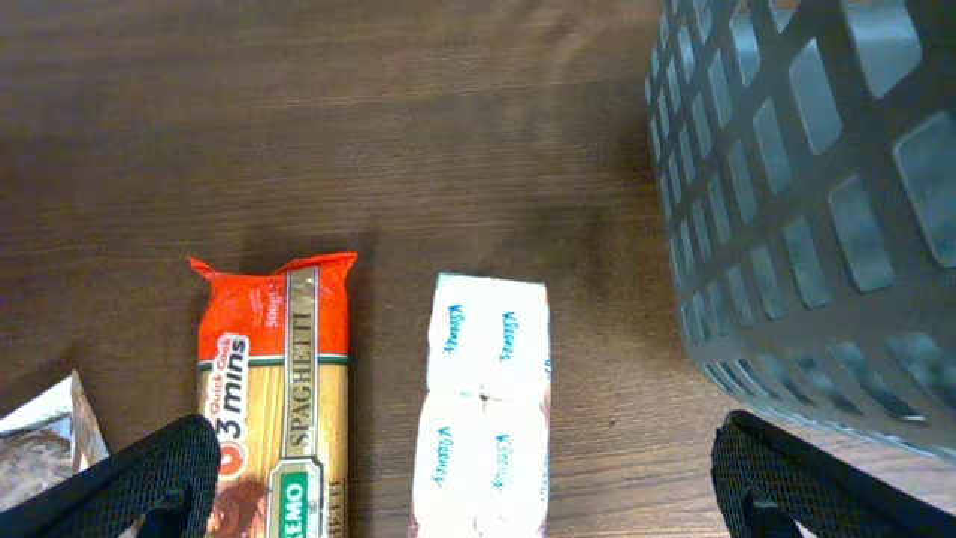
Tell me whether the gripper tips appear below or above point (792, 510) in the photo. In the photo, the gripper tips are above point (792, 510).
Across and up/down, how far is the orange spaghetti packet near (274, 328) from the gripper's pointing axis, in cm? In the gripper frame, pointing the fingers straight at the orange spaghetti packet near (274, 328) calls for a shift of 11.0 centimeters to the left and 6.9 centimeters down.
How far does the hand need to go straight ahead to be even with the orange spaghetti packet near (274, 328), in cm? Close to 14.8 centimeters.
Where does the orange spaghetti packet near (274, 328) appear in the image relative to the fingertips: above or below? In the image, the orange spaghetti packet near (274, 328) is above the fingertips.
